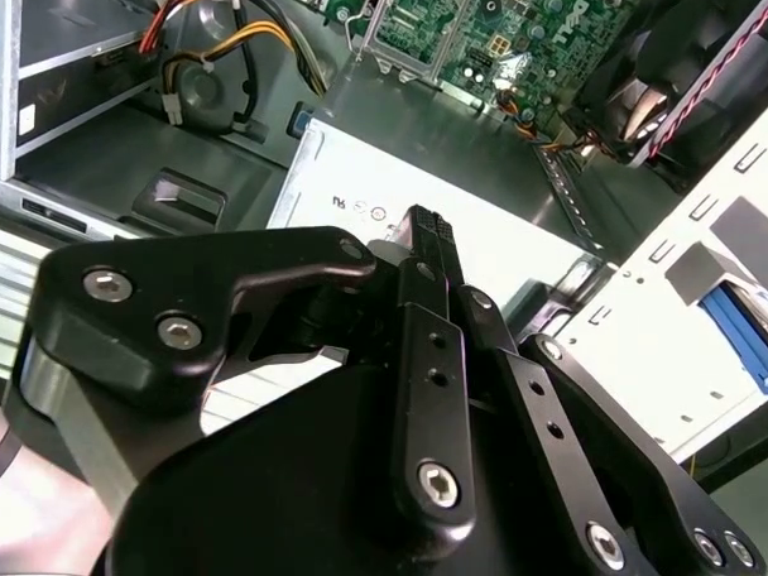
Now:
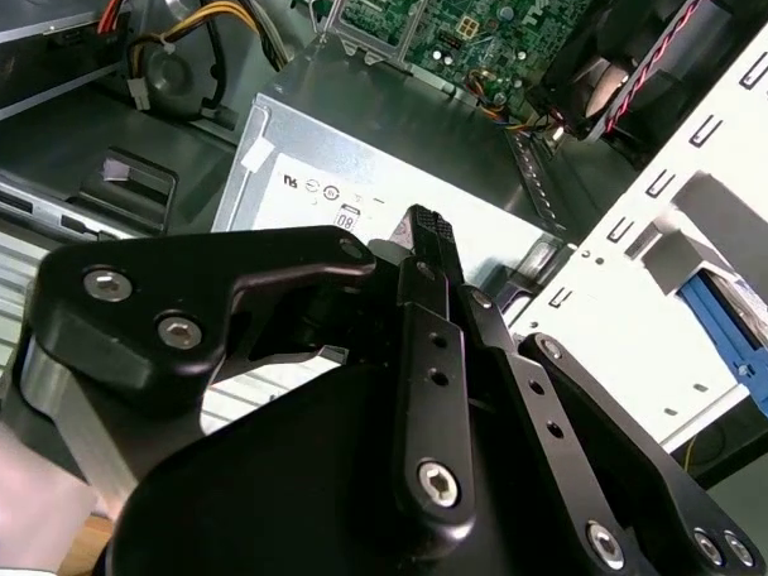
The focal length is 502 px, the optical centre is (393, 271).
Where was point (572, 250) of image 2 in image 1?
[613, 270]
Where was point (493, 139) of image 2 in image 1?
[521, 154]
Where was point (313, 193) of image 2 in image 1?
[361, 214]
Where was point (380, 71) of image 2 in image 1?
[412, 88]
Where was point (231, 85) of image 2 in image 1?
[263, 100]
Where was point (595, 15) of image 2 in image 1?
[629, 37]
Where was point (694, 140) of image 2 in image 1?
[738, 167]
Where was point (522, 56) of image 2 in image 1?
[552, 73]
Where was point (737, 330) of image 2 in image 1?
[761, 342]
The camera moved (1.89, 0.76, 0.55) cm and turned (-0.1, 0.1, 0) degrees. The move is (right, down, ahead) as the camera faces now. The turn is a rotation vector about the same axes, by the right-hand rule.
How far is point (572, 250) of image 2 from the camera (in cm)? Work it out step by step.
Match in image 1: (613, 270)
Lens distortion: small
Without the rotation = (613, 270) rotated by (0.1, -0.1, 0) degrees = (612, 269)
Parallax in x = 612 - 572 = 40 px
Pixels from centre = 612 - 393 = 219 px
Depth = (focal length × move right - pixels from centre × move ahead) / parallax = (502 × 1.89 - 219 × 0.55) / 40 = (948.78 - 120.45) / 40 = 828.33 / 40 = 20.7 cm
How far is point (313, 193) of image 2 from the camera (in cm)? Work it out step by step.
Match in image 1: (361, 214)
Lens distortion: small
Without the rotation = (361, 214) rotated by (0.1, -0.1, 0) degrees = (360, 213)
Parallax in x = 360 - 313 = 47 px
Pixels from centre = 360 - 393 = -33 px
Depth = (focal length × move right - pixels from centre × move ahead) / parallax = (502 × 1.89 - (-33) × 0.55) / 47 = (948.78 - (-18.15)) / 47 = 966.93 / 47 = 20.6 cm
